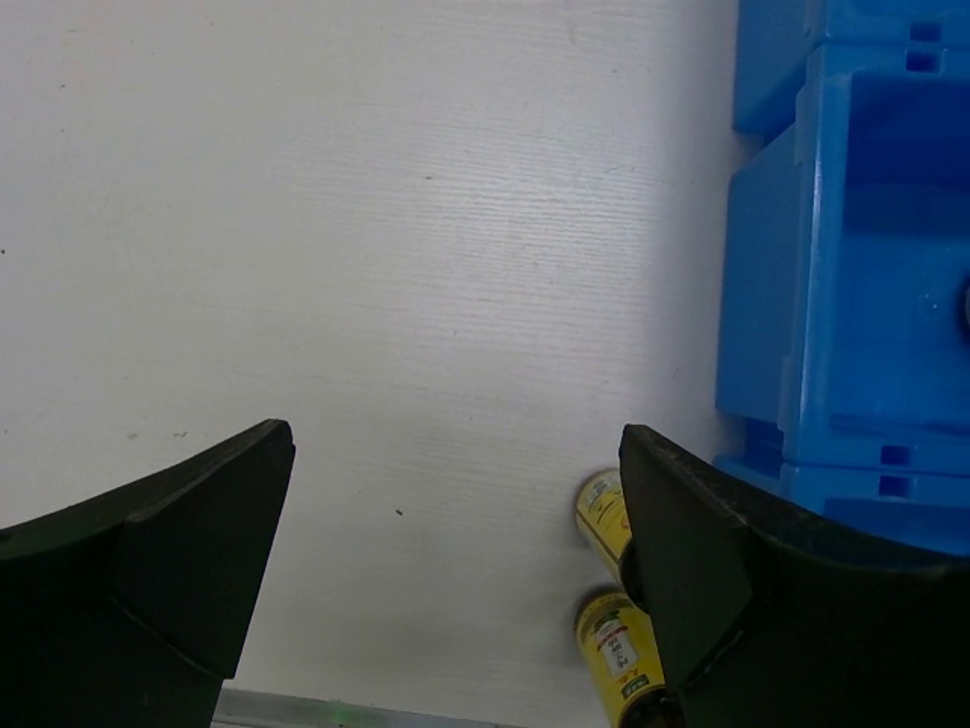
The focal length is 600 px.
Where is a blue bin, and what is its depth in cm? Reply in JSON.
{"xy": [870, 372], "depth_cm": 31.8}
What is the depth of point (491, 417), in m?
0.327
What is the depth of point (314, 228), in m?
0.330
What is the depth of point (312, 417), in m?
0.330
